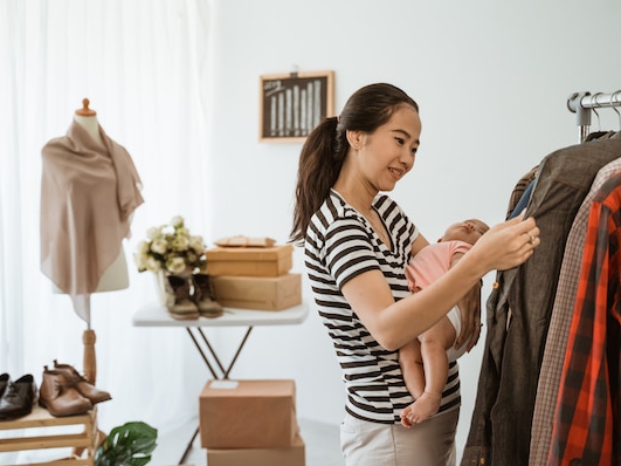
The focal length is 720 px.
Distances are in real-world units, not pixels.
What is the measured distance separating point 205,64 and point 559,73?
1899mm

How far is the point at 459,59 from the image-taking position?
331 centimetres

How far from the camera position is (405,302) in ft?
4.50

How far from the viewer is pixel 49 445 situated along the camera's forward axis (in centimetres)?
247

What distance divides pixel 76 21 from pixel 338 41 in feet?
4.09

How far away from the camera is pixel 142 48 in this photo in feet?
11.9

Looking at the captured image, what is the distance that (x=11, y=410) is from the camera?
93.9 inches

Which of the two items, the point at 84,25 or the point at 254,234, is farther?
the point at 254,234

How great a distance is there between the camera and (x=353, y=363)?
1584mm

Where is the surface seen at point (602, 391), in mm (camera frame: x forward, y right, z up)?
(1159, 476, -258)

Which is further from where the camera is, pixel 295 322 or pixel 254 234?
pixel 254 234

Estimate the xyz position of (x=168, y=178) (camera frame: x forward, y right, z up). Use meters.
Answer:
(3.82, -0.75, 0.29)

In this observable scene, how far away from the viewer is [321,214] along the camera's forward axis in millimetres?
1559

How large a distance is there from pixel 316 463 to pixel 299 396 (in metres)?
0.55

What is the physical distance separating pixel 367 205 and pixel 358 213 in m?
0.11

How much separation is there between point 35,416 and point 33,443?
0.09 metres

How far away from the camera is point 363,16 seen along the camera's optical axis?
139 inches

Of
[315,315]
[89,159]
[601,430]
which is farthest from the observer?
[315,315]

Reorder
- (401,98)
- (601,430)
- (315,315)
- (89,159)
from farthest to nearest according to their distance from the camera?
(315,315) → (89,159) → (401,98) → (601,430)

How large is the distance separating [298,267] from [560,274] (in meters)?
2.63

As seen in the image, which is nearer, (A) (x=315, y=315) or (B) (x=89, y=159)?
(B) (x=89, y=159)

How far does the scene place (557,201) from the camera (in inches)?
50.7

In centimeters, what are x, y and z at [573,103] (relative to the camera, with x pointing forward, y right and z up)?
(182, 67, 33)
